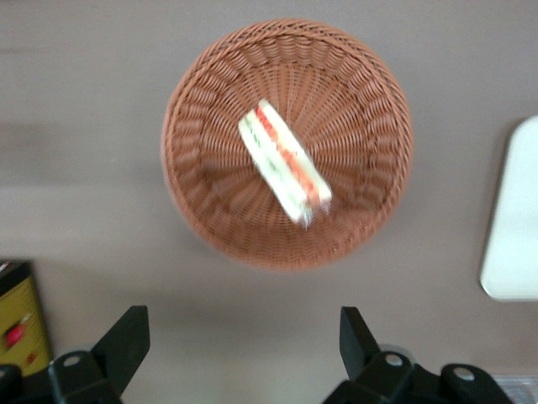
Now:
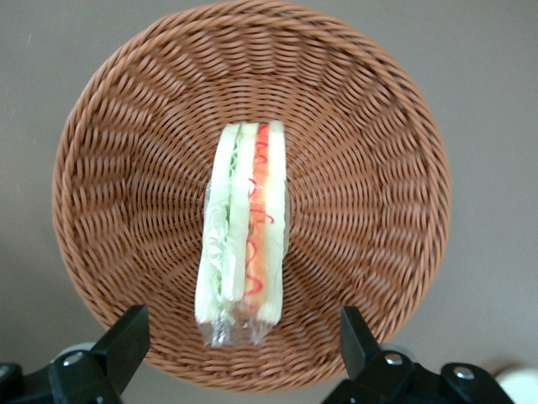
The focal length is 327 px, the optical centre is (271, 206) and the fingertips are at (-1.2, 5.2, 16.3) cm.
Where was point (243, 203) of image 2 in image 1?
[276, 155]
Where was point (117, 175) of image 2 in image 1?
[194, 162]
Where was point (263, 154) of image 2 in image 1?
[268, 123]
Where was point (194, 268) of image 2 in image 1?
[262, 204]
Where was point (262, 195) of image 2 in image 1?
[282, 145]
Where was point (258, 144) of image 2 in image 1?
[261, 119]
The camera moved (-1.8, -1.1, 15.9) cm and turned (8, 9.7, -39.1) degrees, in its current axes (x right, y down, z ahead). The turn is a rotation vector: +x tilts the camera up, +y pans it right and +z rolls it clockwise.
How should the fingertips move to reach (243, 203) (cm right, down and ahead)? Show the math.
Match in image 1: (276, 155)
Lens distortion: small
With the camera's turn undone = (276, 155) rotated by (-8, -9.7, 39.1) degrees = (241, 194)
Parallax in y = 194 - 203 = -9 px, too small to triangulate
Depth: about 18.9 cm
Right of the camera = (x - centre x) * depth / focal length = (243 - 271) * 18.9 / 327 = -1.6 cm
Down from the camera = (y - centre y) * depth / focal length = (203 - 206) * 18.9 / 327 = -0.2 cm
From the fingertips = (right, down, depth) - fingertips = (-1.6, -0.2, 18.9) - (-1.2, 5.2, 16.3) = (-0.4, -5.4, 2.6) cm
Would the fingertips close on that exact spot? no
